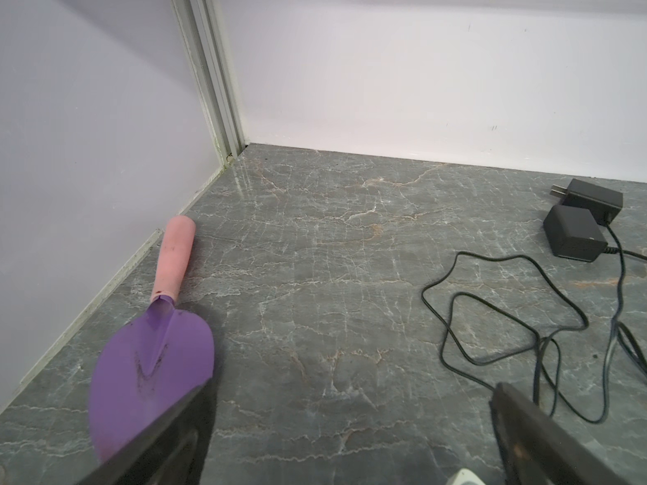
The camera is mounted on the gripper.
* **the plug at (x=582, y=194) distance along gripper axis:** 230 millimetres.
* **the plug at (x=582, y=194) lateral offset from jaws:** Right 261 millimetres.
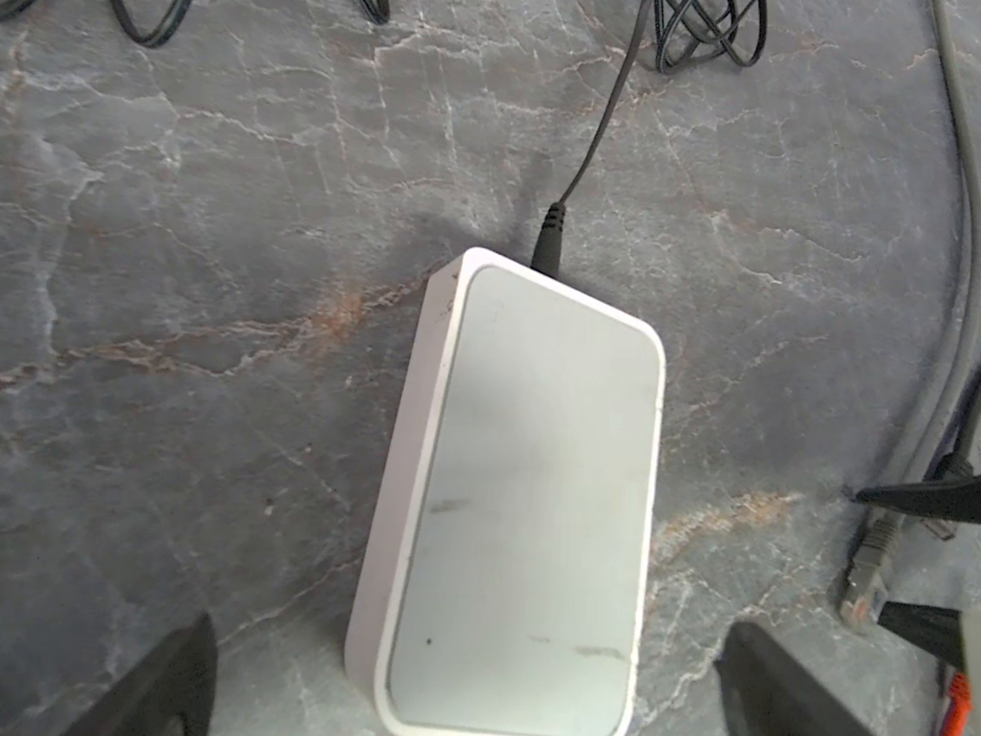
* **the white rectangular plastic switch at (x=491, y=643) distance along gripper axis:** 28 millimetres.
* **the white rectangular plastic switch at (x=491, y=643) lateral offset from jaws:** Right 10 millimetres.
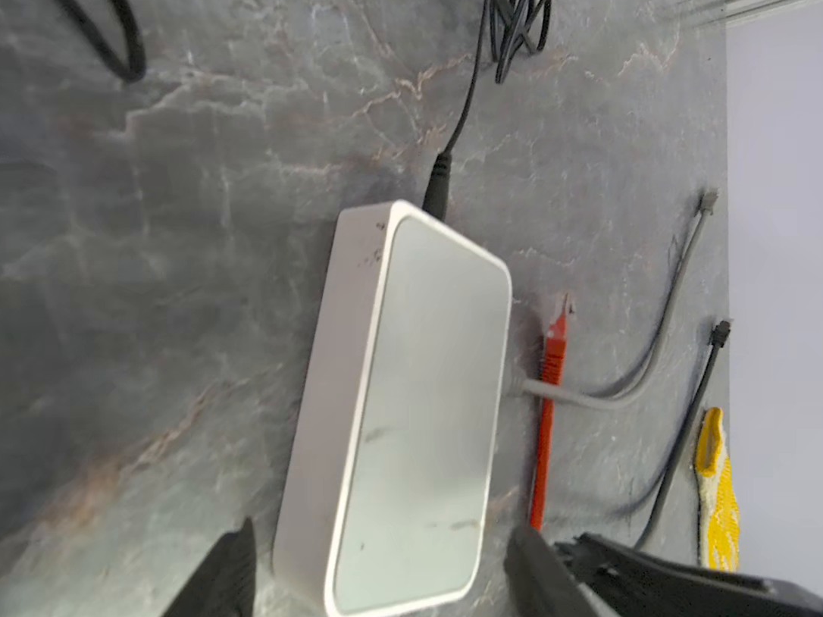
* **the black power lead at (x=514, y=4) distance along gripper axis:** 189 millimetres.
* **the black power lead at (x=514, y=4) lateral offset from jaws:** Right 67 millimetres.
